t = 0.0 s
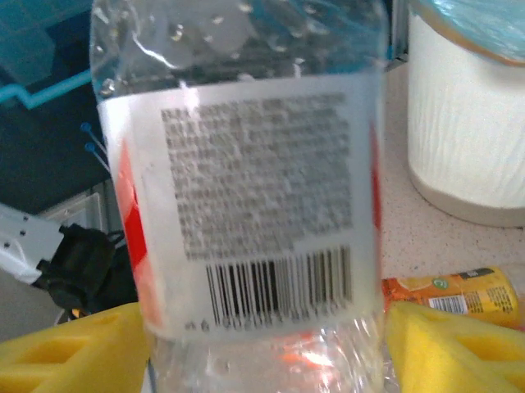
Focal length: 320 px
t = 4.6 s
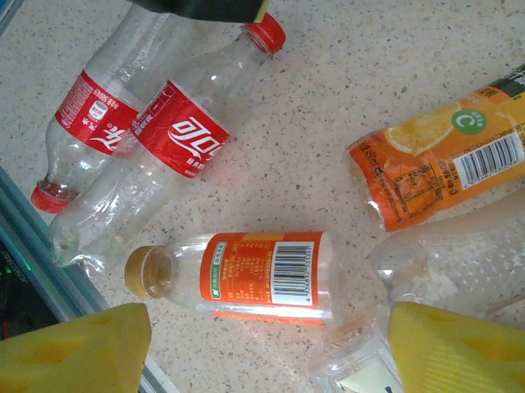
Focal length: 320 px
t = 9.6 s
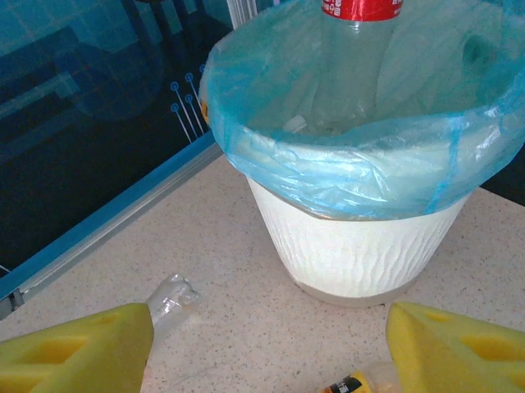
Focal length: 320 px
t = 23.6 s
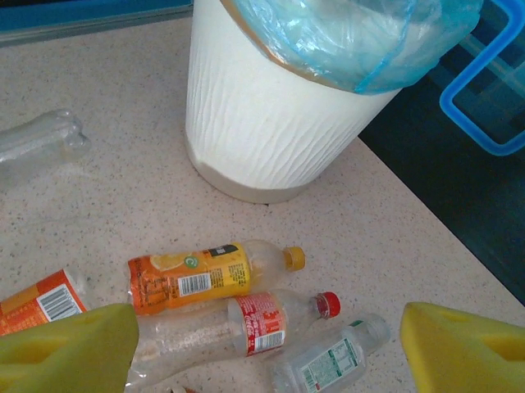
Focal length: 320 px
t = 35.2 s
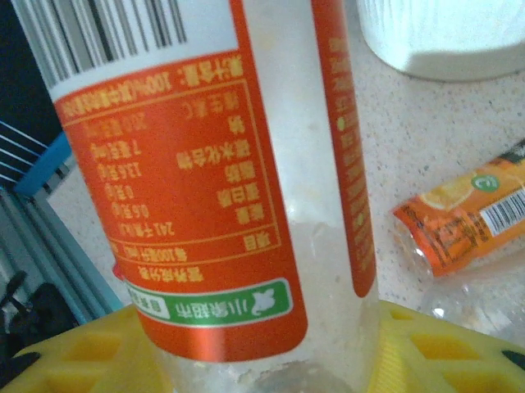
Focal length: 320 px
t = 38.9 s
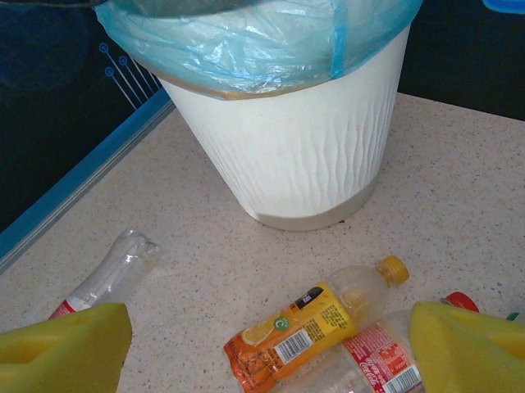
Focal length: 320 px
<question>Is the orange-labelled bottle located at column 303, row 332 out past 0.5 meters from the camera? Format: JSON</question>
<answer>{"estimate": false}</answer>
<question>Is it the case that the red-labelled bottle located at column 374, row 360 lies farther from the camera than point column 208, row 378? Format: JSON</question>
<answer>{"estimate": false}</answer>
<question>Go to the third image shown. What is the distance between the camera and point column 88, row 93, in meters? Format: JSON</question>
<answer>{"estimate_m": 0.536}</answer>
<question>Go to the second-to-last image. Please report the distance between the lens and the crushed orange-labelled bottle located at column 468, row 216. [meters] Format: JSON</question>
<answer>{"estimate_m": 0.213}</answer>
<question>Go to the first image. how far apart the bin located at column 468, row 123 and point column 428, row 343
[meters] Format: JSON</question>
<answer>{"estimate_m": 0.322}</answer>
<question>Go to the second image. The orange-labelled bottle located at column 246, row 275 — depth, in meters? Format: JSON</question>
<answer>{"estimate_m": 0.192}</answer>
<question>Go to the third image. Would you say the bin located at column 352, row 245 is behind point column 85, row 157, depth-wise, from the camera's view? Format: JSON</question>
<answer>{"estimate": false}</answer>
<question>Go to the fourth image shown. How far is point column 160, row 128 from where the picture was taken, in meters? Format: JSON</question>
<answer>{"estimate_m": 0.485}</answer>
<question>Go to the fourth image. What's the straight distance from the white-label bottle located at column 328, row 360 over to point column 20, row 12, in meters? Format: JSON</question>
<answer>{"estimate_m": 0.701}</answer>
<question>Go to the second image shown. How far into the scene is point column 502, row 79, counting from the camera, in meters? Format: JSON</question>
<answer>{"estimate_m": 0.177}</answer>
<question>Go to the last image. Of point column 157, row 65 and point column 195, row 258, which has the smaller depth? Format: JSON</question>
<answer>{"estimate": "point column 157, row 65"}</answer>
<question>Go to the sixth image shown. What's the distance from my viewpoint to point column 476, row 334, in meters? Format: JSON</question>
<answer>{"estimate_m": 0.069}</answer>
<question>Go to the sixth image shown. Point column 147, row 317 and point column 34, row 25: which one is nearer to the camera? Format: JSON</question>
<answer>{"estimate": "point column 147, row 317"}</answer>
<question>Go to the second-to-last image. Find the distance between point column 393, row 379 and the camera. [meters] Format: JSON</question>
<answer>{"estimate_m": 0.064}</answer>
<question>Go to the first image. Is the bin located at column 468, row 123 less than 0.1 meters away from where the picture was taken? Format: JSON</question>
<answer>{"estimate": false}</answer>
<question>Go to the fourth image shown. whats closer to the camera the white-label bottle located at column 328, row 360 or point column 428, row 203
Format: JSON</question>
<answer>{"estimate": "white-label bottle located at column 328, row 360"}</answer>
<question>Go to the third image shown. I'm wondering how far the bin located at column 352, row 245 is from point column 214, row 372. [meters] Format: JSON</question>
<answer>{"estimate_m": 0.262}</answer>
